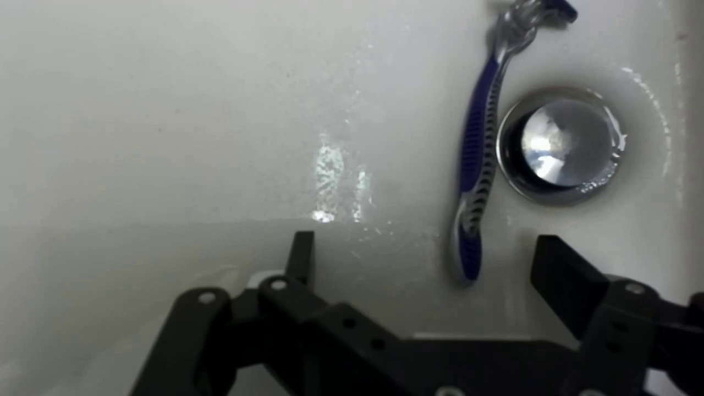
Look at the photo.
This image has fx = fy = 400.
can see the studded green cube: No.
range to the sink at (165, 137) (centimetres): 16.5
